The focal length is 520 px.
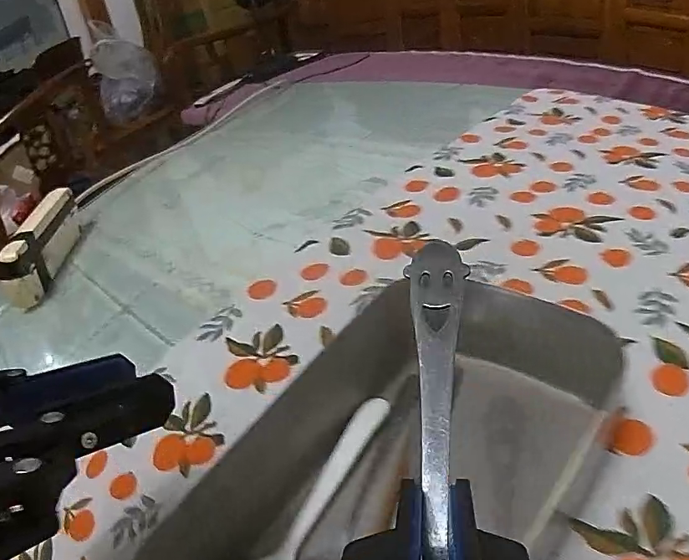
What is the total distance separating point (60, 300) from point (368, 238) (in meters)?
0.357

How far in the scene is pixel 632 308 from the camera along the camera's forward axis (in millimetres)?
268

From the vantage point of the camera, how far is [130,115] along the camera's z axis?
5.467 feet

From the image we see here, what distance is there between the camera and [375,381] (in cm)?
26.1

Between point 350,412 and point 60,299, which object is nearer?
point 350,412

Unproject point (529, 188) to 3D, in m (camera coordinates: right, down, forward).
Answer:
(0.150, -0.079, 0.405)

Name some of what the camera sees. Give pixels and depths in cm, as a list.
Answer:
- metal tray (521, 326): 23.3 cm
- metal spoon (433, 384): 13.6 cm
- white spoon (345, 459): 23.2 cm

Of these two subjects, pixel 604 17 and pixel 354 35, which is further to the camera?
pixel 354 35

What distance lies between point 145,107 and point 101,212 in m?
1.190

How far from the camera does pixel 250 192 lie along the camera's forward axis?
0.560 m

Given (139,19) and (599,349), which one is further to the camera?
(139,19)

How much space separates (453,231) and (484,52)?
1.141 meters

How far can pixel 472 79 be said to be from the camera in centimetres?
108.3

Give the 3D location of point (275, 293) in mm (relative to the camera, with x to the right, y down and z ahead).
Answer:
(-50, 9, 376)

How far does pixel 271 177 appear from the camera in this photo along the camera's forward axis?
0.576 meters

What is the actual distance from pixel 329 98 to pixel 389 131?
24.0cm

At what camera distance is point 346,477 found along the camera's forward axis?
0.230 meters

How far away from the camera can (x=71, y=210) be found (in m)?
0.619
